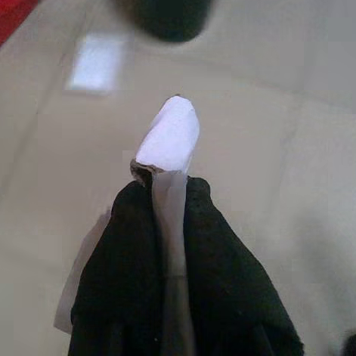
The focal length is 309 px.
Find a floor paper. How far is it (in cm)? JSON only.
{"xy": [96, 62], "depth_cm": 76.5}
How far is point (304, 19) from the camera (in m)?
0.79
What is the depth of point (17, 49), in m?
0.79
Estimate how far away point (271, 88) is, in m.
0.74
